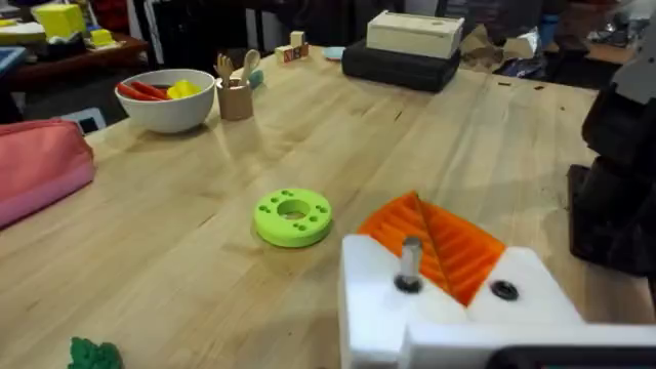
Q1. The surface at (247, 261) to the surface at (181, 211), how far?
A1. 124 mm

Q2. Which is closer: the surface at (532, 107), the surface at (247, 261)?
A2. The surface at (247, 261)

Q3. What is the distance between the camera and the surface at (244, 107)?
A3. 658 mm

Q4. In this picture, how far from the camera is the surface at (181, 211)?
A4. 453 mm

